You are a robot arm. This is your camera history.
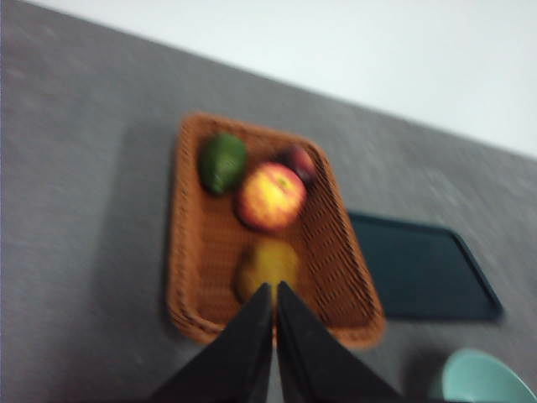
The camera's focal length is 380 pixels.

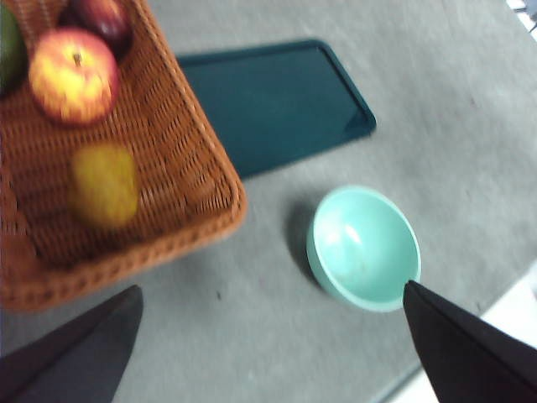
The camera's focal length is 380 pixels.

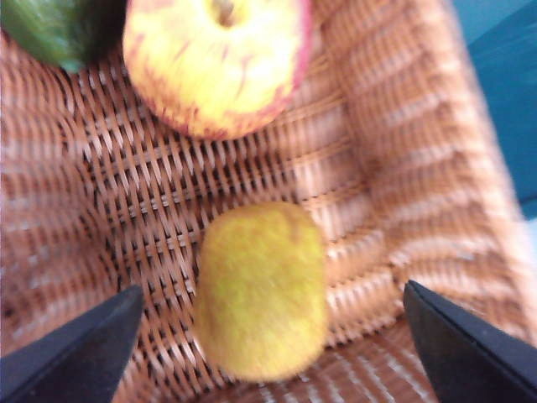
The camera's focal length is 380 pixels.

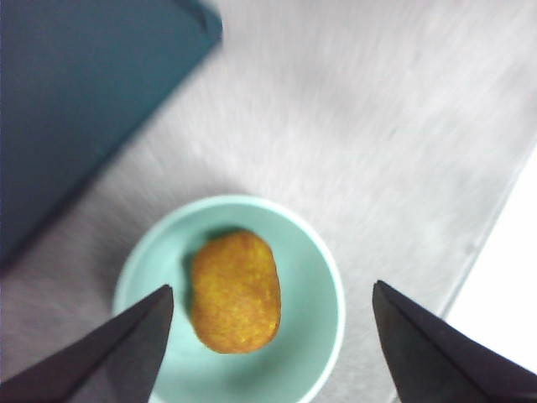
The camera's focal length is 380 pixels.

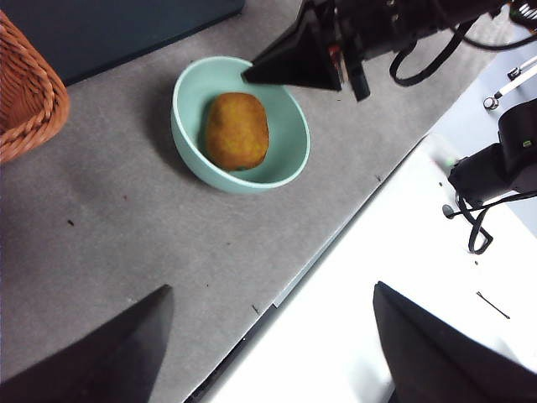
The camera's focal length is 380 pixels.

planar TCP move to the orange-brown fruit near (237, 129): 3.3 centimetres to the left / 1.6 centimetres up.
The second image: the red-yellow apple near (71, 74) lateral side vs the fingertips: Left.
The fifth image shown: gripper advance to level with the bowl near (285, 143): 24.4 centimetres.
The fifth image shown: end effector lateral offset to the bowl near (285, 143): 0.9 centimetres to the right.
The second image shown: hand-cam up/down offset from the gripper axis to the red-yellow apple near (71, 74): 6.0 centimetres up.
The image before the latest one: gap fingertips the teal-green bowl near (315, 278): 11.6 centimetres.
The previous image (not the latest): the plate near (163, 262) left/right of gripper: Left.
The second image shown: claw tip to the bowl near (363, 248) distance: 32.4 centimetres.
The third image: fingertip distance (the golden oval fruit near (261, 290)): 1.5 centimetres.
